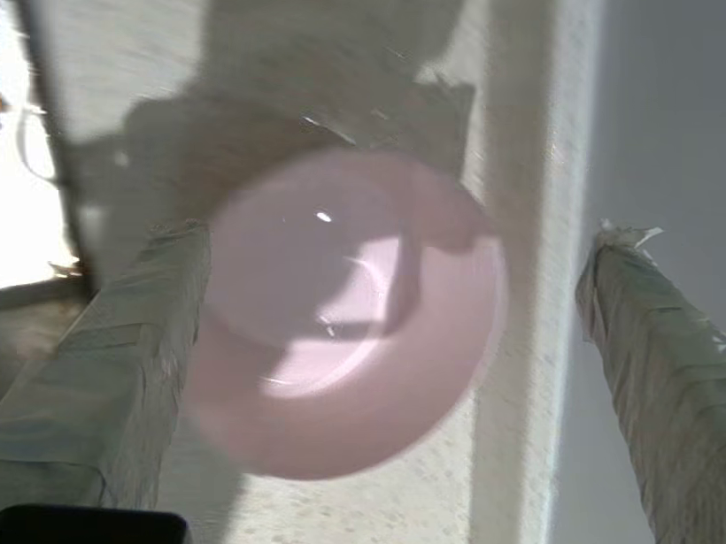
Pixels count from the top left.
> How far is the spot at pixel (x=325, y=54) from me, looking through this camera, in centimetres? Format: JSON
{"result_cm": 21.6}
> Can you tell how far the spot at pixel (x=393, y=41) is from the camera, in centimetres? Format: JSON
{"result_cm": 22.5}
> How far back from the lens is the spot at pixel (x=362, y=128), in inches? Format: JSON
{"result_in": 9.1}
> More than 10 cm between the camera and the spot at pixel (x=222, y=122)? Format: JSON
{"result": true}
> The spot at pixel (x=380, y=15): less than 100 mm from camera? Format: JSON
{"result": false}
